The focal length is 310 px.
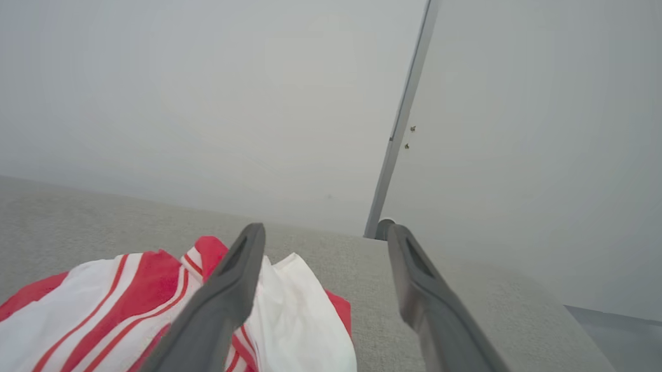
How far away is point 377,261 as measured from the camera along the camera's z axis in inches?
15.86

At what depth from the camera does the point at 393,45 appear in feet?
1.684

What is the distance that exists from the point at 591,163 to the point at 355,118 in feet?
1.734

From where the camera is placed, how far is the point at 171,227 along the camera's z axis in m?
0.379

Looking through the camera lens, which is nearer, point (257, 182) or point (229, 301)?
point (229, 301)

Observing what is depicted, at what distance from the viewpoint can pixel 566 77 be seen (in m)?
0.591

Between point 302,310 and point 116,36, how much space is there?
22.28 inches

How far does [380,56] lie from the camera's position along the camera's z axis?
1.711ft

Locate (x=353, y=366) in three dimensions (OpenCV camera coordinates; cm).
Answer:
(1.4, 11.2, 19.7)

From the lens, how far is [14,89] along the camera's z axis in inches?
21.45

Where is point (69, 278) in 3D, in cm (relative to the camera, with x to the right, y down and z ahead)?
(-19.1, 6.8, 22.0)

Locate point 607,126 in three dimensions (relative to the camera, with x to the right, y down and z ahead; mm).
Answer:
(565, -122, 635)

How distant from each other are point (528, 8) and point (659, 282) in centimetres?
82.4

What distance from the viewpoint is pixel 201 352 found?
0.215 ft

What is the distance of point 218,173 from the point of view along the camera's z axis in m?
0.624

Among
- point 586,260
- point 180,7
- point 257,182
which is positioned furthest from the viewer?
point 586,260

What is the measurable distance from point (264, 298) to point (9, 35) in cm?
68.8

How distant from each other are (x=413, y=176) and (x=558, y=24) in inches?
14.88

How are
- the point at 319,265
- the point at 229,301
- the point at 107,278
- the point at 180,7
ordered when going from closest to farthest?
the point at 229,301 → the point at 107,278 → the point at 319,265 → the point at 180,7

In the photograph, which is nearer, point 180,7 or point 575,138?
point 180,7

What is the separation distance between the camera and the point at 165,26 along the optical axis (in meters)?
0.503

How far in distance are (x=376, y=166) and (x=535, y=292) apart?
1.060 ft
